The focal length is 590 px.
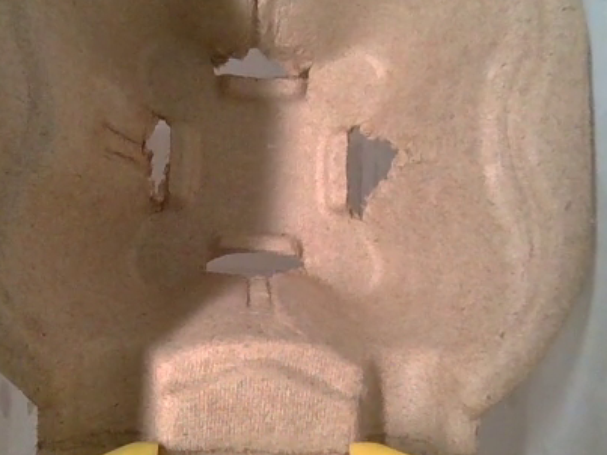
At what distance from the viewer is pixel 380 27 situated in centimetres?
11.7

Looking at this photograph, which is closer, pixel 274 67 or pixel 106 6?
pixel 106 6

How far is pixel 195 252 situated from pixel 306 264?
2.3cm

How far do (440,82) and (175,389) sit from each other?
71mm

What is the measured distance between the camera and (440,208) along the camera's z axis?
110 millimetres

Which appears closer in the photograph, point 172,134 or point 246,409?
point 246,409

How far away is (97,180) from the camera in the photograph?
0.346 ft

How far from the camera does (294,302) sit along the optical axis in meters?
0.108

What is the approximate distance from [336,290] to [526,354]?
0.128 ft

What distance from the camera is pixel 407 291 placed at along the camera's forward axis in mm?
112

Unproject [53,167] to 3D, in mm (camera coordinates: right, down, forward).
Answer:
(-40, -10, 93)

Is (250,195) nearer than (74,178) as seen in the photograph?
No

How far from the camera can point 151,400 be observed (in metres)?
0.088

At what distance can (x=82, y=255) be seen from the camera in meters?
0.101

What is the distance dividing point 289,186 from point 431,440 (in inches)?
2.33

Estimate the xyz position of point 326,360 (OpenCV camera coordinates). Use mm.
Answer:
(3, 20, 90)

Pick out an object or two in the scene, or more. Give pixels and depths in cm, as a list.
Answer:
- brown pulp cup carrier (267, 155): 12.9 cm

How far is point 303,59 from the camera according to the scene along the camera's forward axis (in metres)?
0.126
